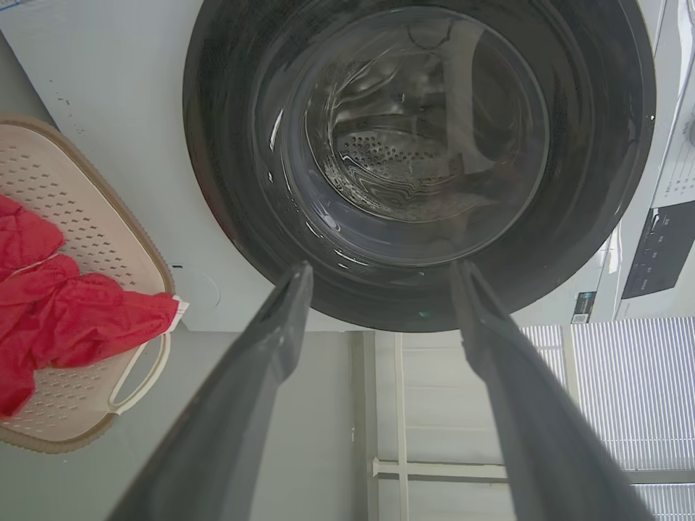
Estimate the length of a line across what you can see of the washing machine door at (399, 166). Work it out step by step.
Physical size: about 49.9 cm
Opposite edges: (192, 166), (643, 166)
Apparent size = 643 - 192 = 451 px
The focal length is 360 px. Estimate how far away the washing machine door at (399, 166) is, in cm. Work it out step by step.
Depth = focal length * physical size / apparent size = 360 * 49.9 / 451 = 39.8 cm
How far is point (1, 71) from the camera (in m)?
0.403
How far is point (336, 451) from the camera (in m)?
1.447
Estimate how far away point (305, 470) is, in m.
1.189
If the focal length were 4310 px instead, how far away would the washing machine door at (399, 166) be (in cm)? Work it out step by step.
Depth = focal length * physical size / apparent size = 4310 * 49.9 / 451 = 476.9 cm
